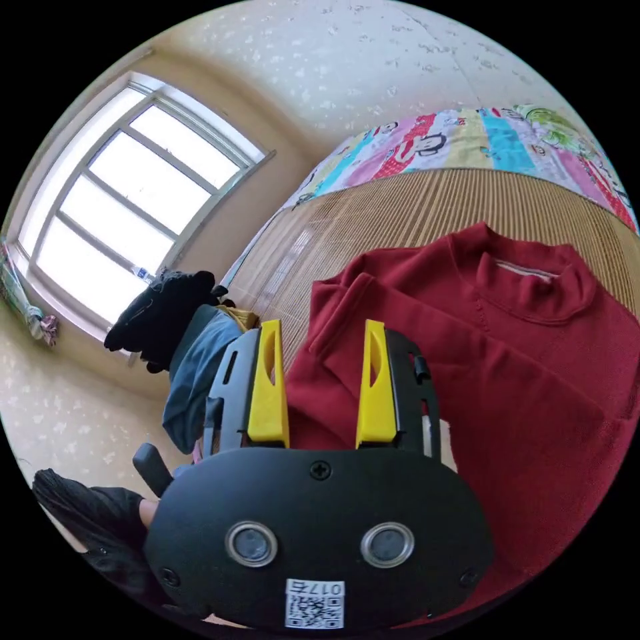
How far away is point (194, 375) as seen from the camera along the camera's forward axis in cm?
36.8

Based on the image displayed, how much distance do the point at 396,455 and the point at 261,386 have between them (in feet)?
0.189

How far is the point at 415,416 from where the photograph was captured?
0.063 metres

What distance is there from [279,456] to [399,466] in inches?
1.41

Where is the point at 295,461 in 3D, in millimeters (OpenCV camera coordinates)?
(-7, 39, 46)

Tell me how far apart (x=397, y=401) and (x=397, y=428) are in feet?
0.039

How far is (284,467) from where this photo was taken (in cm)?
4.5

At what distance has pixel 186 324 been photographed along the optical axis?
0.552m

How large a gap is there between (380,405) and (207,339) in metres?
0.454

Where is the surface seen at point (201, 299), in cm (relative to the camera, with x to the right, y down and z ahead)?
(-41.9, -9.9, 58.1)

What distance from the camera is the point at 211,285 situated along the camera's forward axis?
605 millimetres

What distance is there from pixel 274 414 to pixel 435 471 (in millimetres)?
59

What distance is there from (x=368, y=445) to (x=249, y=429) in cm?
4.4

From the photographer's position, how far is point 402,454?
47 mm

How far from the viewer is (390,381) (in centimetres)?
7.7

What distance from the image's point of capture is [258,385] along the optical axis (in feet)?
0.247

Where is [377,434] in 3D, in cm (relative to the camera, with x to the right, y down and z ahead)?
(2.1, 3.8, 5.9)

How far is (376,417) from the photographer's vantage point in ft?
0.211
